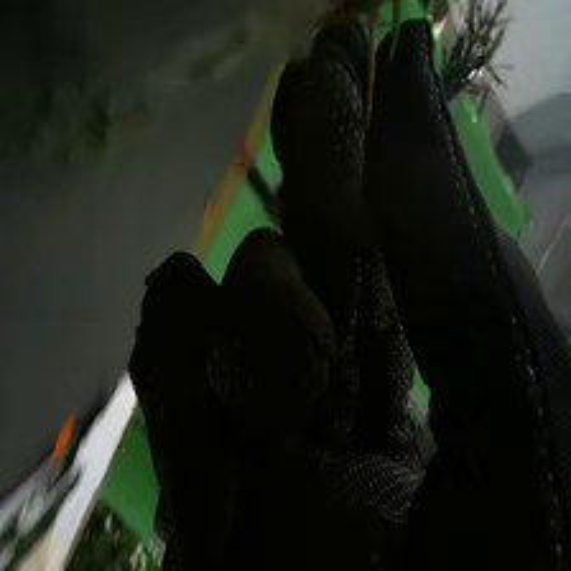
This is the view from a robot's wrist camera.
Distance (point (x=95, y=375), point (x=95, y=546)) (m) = 2.977
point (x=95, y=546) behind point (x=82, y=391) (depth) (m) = 2.251
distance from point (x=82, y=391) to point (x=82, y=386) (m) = 0.006
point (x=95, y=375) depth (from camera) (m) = 0.238
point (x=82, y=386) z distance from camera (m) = 0.224
